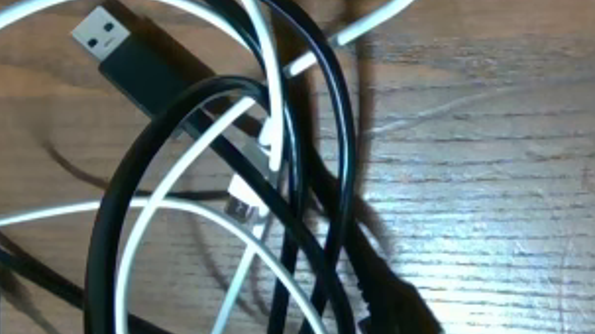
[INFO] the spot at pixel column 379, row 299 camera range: 17.7 centimetres.
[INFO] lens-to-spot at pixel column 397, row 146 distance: 16.4 centimetres.
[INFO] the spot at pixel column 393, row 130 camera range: 16.3 centimetres.
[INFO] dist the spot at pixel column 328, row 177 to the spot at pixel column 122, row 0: 7.3 centimetres.
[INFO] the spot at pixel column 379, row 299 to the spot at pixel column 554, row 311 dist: 4.6 centimetres.
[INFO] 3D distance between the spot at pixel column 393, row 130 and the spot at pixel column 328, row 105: 1.8 centimetres.
